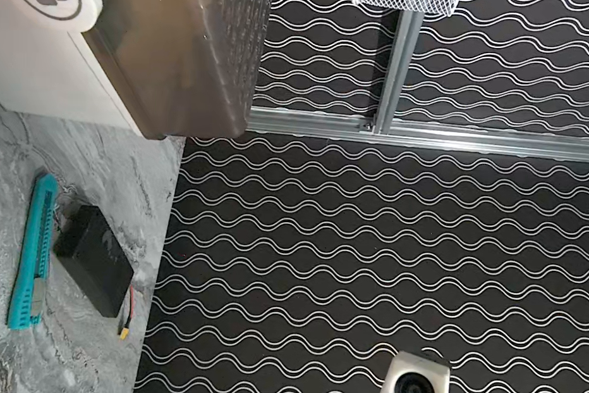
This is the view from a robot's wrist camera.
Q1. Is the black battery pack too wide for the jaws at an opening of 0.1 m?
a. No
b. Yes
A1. a. No

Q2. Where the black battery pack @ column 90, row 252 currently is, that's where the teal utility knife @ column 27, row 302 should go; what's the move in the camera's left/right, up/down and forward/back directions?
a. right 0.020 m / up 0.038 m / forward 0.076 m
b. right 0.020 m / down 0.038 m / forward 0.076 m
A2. a. right 0.020 m / up 0.038 m / forward 0.076 m

